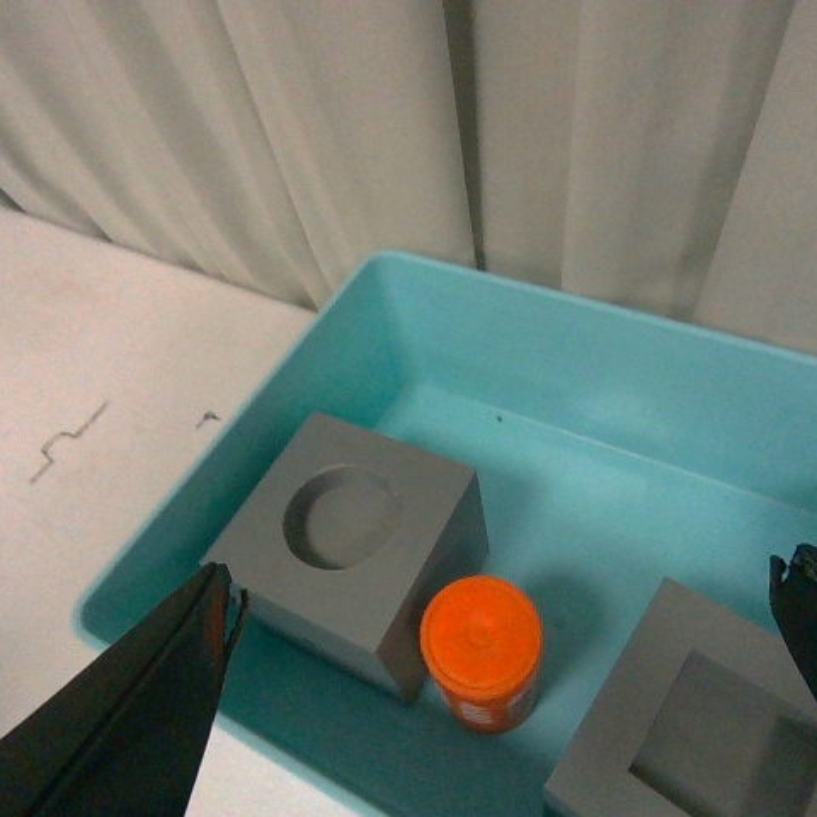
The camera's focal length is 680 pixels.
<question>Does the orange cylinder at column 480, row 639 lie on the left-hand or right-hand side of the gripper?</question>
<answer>Right</answer>
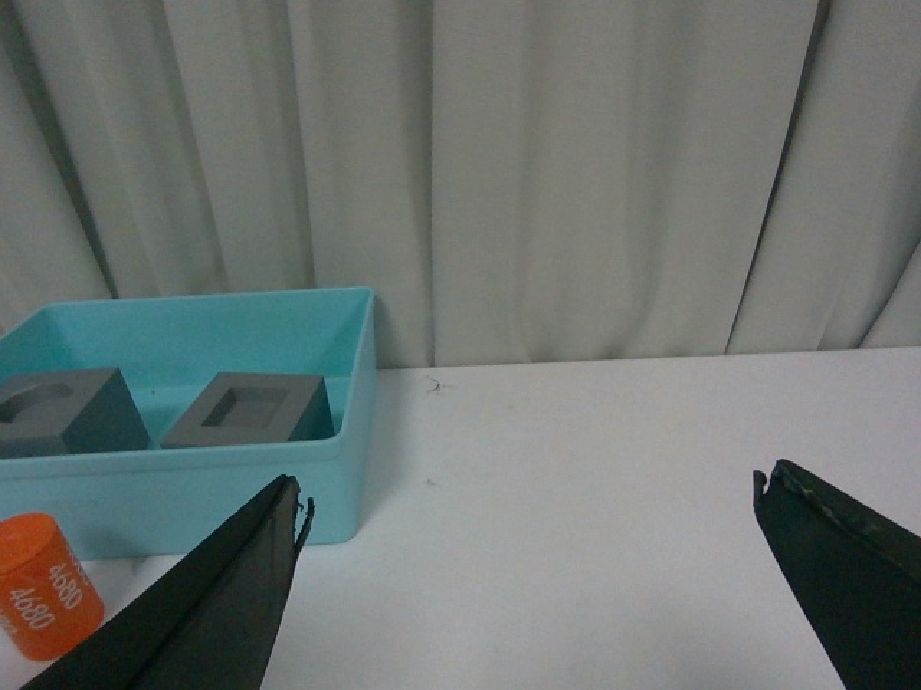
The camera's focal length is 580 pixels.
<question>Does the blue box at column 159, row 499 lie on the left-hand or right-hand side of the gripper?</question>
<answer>Left</answer>
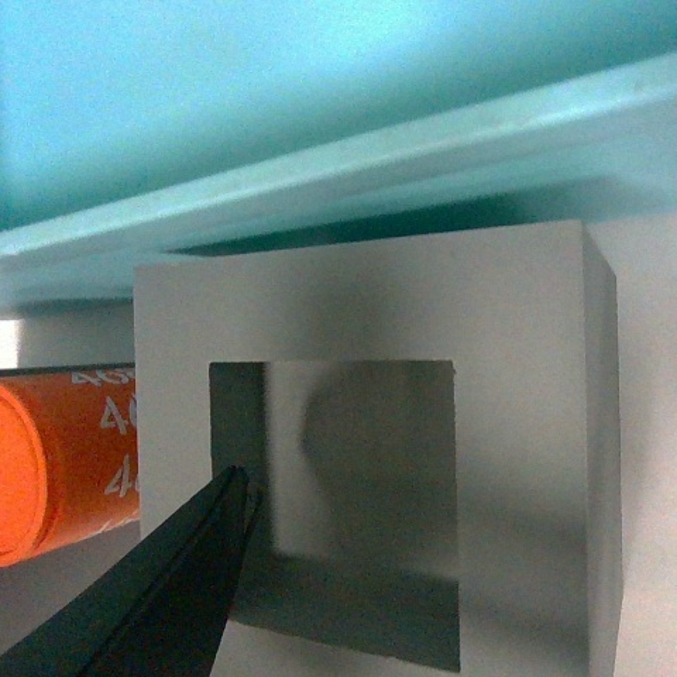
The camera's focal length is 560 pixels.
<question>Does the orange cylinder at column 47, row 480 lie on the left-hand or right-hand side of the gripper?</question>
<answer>Left</answer>
